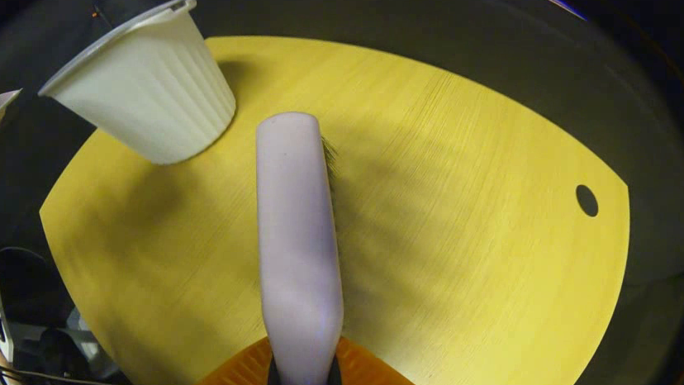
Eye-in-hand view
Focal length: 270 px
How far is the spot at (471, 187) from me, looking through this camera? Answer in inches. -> 9.0 inches
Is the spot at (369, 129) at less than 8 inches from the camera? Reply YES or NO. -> NO
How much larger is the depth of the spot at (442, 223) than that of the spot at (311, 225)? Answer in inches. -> 4.4 inches
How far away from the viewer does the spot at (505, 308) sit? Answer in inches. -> 6.8 inches
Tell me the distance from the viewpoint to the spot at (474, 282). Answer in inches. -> 7.3 inches
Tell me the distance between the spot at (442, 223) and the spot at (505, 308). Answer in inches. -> 4.0 inches
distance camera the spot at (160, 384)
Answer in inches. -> 5.9 inches
